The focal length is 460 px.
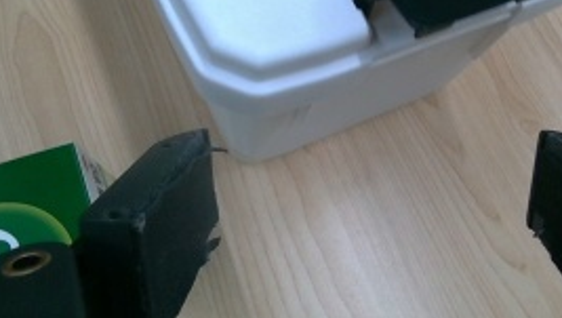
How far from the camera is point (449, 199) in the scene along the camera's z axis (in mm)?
280

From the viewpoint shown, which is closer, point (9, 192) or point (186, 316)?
point (9, 192)

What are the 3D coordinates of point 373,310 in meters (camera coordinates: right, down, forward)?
(0.053, 0.086, 0.259)

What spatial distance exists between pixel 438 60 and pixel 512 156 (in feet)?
0.38

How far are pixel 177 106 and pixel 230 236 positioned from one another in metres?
0.09

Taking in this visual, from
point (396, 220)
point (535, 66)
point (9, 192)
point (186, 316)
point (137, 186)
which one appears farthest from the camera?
point (535, 66)

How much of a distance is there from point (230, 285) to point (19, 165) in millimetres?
120

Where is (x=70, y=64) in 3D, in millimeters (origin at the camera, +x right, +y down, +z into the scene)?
(-125, -57, 287)

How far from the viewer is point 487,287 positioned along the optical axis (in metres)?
0.27

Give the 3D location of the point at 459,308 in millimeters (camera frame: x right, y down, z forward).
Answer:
(105, 88, 262)

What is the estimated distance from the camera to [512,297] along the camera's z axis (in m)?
0.27

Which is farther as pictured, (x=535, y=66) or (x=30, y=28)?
(x=535, y=66)

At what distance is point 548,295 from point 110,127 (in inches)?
11.10

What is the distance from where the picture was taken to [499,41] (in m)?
0.32

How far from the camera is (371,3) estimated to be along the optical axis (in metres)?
0.13

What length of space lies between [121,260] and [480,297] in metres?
0.25

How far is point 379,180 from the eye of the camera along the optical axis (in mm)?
281

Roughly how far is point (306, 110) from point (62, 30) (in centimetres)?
17.8

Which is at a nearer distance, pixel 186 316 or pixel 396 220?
pixel 186 316

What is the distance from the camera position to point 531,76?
311 mm

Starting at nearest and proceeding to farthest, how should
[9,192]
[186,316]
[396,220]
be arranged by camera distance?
[9,192] → [186,316] → [396,220]

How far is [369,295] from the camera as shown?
0.856 feet

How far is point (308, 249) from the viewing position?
0.27 meters
